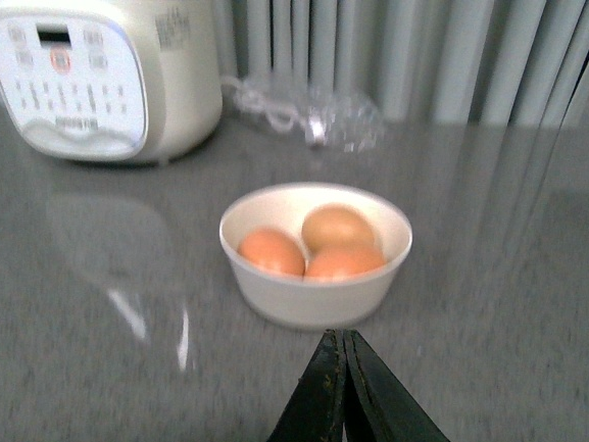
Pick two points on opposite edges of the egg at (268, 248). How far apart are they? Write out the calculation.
Actual size ≈ 4.2 cm
Opposite edges: (245, 237), (304, 266)
Apparent size = √((304 - 245)² + (266 - 237)²) = 66 px
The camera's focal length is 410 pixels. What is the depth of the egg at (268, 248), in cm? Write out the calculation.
Depth = focal length × actual size / apparent size = 410 × 4.2 / 66 = 26.1 cm
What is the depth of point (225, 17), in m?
0.598
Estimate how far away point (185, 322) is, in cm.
24.9
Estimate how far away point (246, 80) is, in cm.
63.7
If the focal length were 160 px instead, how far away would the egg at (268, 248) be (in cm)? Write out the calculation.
Depth = focal length × actual size / apparent size = 160 × 4.2 / 66 = 10.2 cm
